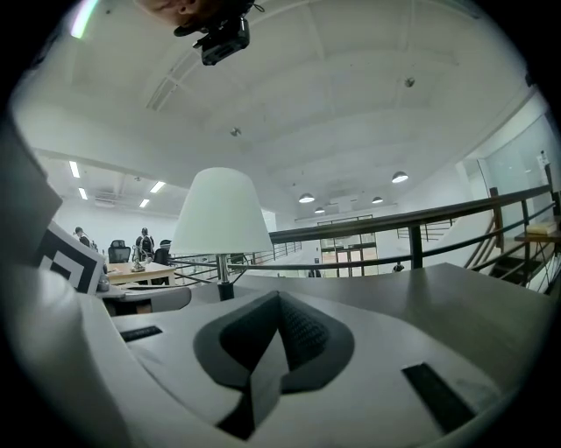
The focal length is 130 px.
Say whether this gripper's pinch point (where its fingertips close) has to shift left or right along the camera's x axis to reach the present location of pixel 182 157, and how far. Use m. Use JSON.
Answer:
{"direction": "left", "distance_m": 1.730}

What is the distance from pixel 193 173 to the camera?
214.0cm

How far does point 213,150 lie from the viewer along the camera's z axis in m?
2.430

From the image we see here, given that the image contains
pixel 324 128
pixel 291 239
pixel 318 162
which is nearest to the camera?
pixel 291 239

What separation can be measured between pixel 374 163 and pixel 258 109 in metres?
3.907

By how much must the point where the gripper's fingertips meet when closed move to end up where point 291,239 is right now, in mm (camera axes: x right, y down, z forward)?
(77, 46, 723)

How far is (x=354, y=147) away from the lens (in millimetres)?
3083

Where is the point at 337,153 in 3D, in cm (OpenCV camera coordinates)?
(164.6, -201.5, 335.7)

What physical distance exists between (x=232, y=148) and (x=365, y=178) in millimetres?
4778

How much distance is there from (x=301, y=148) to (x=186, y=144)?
2670 millimetres

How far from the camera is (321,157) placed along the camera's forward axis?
11.601 ft

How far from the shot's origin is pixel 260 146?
3033 mm

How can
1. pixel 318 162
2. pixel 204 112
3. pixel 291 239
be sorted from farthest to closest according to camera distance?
1. pixel 318 162
2. pixel 204 112
3. pixel 291 239

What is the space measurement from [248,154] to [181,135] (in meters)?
1.754

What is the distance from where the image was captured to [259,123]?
234.6 cm

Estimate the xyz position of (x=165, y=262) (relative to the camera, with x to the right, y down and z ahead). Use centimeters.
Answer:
(-178.8, 61.1, 162.6)

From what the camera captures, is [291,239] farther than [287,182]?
No

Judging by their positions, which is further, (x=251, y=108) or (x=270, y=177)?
(x=270, y=177)

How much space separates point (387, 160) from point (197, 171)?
536.1 cm

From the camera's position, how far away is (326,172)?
4246mm

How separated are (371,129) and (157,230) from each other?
808.2cm

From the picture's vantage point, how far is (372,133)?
254.0 centimetres

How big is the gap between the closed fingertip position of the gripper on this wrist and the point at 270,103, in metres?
2.887

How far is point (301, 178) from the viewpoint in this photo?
4601mm

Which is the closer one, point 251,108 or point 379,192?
point 251,108

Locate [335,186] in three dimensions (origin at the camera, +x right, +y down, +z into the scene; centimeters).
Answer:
(226.4, -152.8, 512.7)
